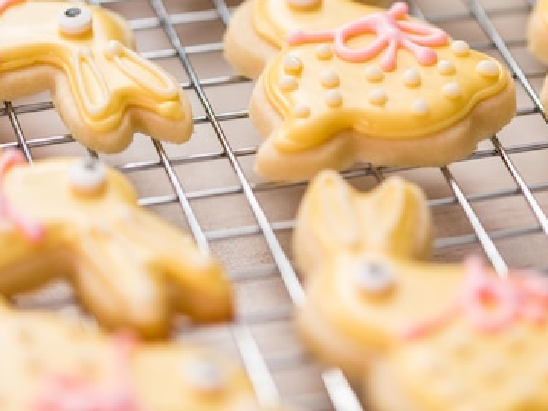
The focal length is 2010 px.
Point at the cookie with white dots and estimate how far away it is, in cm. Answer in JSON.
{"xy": [356, 72], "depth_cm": 41.7}
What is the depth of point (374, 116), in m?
0.41
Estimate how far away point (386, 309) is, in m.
0.37
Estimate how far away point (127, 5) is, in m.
0.47
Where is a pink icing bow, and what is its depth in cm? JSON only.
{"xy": [383, 37], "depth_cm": 42.4}
